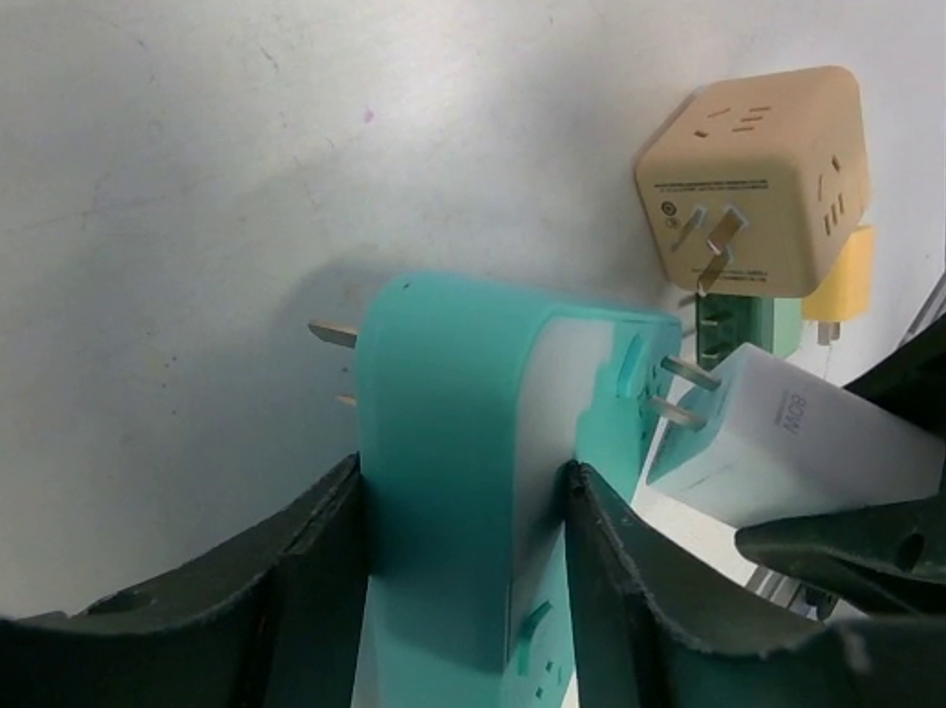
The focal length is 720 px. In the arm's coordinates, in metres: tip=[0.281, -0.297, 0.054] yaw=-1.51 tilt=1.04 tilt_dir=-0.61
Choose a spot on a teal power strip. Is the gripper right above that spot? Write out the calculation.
Teal power strip: at (489, 385)
Going straight down, the gripper lands at: (353, 443)
Error right in the image ≈ -0.020 m (as if seen from straight overhead; perspective puts the point's pixel right of the landing spot)
Error up in the image ≈ 0.023 m
Image right, in the arm's axes = (cos(yaw), sin(yaw)) = (cos(-1.51), sin(-1.51)) = (0.061, -0.998)
Image up, in the arm's axes = (-sin(yaw), cos(yaw)) = (0.998, 0.061)
Move = error right · image right + error up · image up = -0.020 · (0.061, -0.998) + 0.023 · (0.998, 0.061) = (0.022, 0.021) m
Target = tip + move = (0.281, -0.297) + (0.022, 0.021) = (0.303, -0.276) m
Length of the move = √(0.022² + 0.021²) = 0.030 m
Lined up (within 0.02 m)? 0.030 ≥ 0.02, so no
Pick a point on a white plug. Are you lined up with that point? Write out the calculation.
White plug: at (765, 441)
Going straight down, the gripper lands at: (353, 443)
Error right in the image ≈ 0.064 m
Error up in the image ≈ 0.003 m
Image right, in the arm's axes = (cos(yaw), sin(yaw)) = (cos(-1.51), sin(-1.51)) = (0.061, -0.998)
Image up, in the arm's axes = (-sin(yaw), cos(yaw)) = (0.998, 0.061)
Move = error right · image right + error up · image up = 0.064 · (0.061, -0.998) + 0.003 · (0.998, 0.061) = (0.007, -0.064) m
Target = tip + move = (0.281, -0.297) + (0.007, -0.064) = (0.288, -0.361) m
Length of the move = √(0.007² + (-0.064)²) = 0.064 m
Lined up (within 0.02 m)? 0.064 ≥ 0.02, so no
